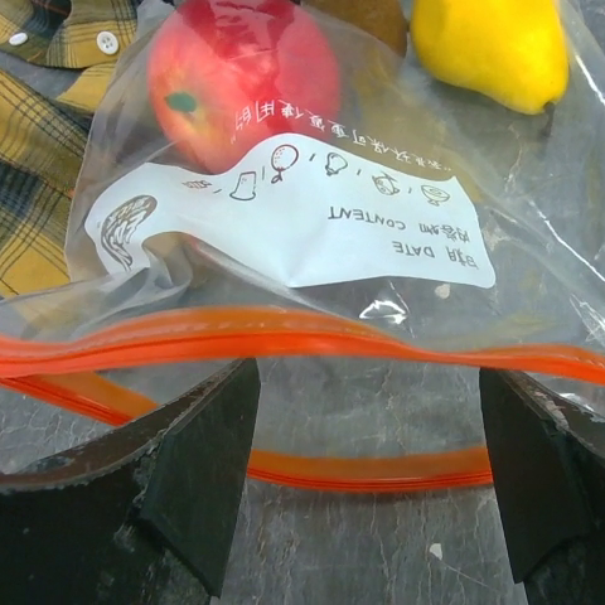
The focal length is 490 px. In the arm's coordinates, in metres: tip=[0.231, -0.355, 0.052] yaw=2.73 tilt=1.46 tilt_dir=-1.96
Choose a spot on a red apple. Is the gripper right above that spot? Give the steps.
Red apple: pixel (243, 72)
Spot straight below the gripper: (383, 411)
Gap right in the image: about -0.042 m
Gap up in the image: about 0.106 m
Image right, in the arm's axes = (cos(yaw), sin(yaw)) = (cos(2.73), sin(2.73)) = (-0.916, 0.400)
Image up, in the arm's axes = (-sin(yaw), cos(yaw)) = (-0.400, -0.916)
Move = gap right * image right + gap up * image up = -0.042 * (-0.916, 0.400) + 0.106 * (-0.400, -0.916) = (-0.004, -0.114) m
Target = tip + move = (0.231, -0.355) + (-0.004, -0.114) = (0.227, -0.469) m
Length of the move = sqrt((-0.004)^2 + (-0.114)^2) = 0.114 m
Lined up (within 0.02 m)? 0.114 >= 0.02, so no
